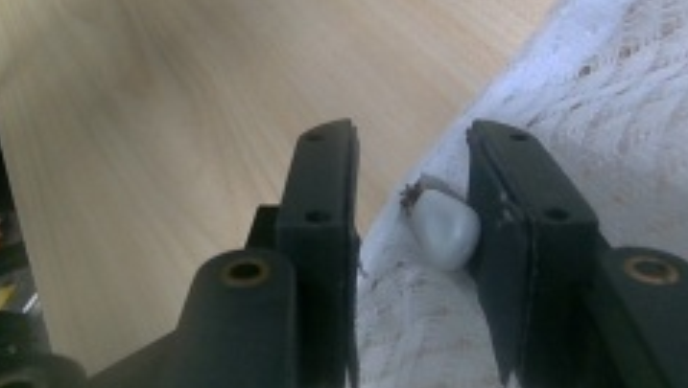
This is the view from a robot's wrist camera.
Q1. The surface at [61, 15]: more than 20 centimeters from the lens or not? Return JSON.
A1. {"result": true}

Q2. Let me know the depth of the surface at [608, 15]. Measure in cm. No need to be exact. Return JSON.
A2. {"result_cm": 11}

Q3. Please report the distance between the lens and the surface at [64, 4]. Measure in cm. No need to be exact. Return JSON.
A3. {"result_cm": 26}

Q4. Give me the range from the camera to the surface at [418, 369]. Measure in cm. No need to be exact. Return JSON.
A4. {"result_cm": 12}

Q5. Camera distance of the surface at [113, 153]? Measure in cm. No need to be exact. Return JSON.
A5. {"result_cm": 21}

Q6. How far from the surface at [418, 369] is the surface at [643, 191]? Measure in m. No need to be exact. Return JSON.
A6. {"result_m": 0.05}

